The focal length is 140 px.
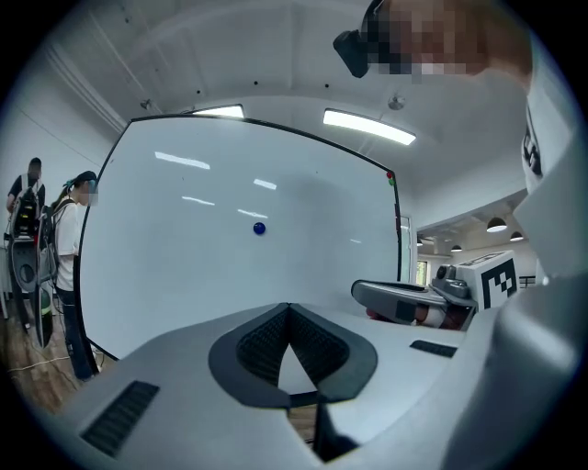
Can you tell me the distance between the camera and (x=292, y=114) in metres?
1.815

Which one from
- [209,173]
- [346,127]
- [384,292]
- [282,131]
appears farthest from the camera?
[346,127]

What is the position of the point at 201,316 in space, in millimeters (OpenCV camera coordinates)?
(-222, 197, 272)

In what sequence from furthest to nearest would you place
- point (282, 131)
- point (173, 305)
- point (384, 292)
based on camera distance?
1. point (282, 131)
2. point (173, 305)
3. point (384, 292)

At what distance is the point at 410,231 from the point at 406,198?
30.61 inches

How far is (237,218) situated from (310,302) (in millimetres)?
289

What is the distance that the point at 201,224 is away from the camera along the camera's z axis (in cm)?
30.4

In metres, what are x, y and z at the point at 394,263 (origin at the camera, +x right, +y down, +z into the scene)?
(0.378, 0.107, 0.444)

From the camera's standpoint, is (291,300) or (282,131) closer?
(291,300)

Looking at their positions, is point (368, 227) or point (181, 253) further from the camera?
point (368, 227)

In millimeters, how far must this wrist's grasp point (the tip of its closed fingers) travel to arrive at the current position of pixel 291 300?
252

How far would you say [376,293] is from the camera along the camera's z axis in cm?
14.0

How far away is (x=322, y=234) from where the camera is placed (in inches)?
15.09

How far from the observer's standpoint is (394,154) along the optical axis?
2072mm

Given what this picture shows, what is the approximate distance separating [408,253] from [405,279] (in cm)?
52.0

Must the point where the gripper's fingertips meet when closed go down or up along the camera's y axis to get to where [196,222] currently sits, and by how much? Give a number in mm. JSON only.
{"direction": "up", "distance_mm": 85}

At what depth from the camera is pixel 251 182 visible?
0.351 metres

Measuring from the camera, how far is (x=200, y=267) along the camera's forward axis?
290 millimetres

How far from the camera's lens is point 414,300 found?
0.101m

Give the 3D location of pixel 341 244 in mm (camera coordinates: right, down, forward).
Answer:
(141, 28, 394)

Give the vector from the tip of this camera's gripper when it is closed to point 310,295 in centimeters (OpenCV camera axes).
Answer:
(3.9, 10.6, 23.9)

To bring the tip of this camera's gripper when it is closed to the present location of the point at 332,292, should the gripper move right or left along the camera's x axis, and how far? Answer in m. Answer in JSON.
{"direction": "right", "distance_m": 0.101}

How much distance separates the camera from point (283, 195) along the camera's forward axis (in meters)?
0.370

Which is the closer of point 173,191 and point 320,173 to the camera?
point 173,191

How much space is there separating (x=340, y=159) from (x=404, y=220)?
9.595 ft

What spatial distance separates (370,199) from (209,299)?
22.90 inches

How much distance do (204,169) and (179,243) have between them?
208 millimetres
